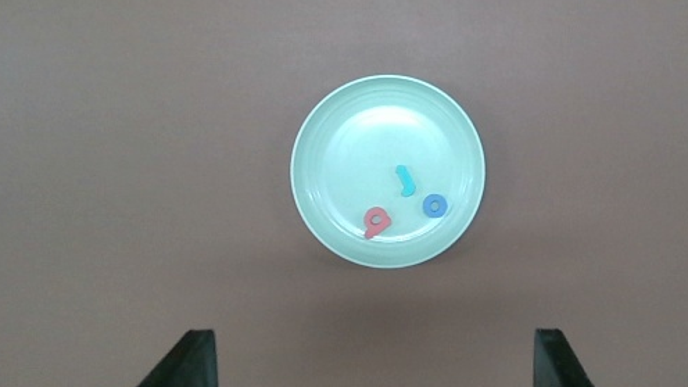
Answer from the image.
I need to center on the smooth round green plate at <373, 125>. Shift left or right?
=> left
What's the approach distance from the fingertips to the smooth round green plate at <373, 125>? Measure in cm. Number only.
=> 40.8
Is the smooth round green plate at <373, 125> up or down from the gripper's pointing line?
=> up
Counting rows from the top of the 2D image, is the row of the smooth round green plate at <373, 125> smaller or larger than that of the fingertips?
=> smaller
